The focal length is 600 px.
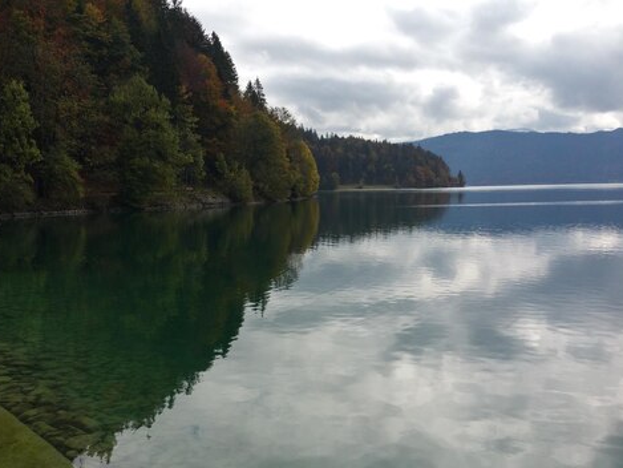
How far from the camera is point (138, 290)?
120 ft

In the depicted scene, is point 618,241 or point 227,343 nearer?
point 227,343

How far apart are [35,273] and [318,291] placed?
792 inches

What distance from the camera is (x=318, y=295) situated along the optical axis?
36.5 meters

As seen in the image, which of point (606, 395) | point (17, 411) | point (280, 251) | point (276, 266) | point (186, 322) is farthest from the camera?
point (280, 251)

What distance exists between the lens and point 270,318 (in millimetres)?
30304

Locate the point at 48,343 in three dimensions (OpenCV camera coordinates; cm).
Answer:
(-1076, 448, 2400)

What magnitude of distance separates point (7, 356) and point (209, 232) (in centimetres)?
5145

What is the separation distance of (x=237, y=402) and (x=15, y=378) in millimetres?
7544

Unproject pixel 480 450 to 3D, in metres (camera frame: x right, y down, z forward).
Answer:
(4.40, 5.64, 15.72)

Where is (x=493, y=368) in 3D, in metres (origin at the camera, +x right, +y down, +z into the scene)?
(6.83, 5.07, 22.64)

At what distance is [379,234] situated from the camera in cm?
7497

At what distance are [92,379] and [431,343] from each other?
46.0ft

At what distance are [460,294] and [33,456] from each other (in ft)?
94.1

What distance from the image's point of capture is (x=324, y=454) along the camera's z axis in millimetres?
15255

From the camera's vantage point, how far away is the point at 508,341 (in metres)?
26.7

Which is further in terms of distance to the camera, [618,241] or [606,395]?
[618,241]

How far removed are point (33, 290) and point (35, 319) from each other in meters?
8.10

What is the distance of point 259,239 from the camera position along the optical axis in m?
65.7

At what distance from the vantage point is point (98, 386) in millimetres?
19269

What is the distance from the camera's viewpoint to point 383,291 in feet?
125

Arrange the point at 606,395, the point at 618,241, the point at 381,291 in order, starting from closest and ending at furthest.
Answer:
the point at 606,395
the point at 381,291
the point at 618,241
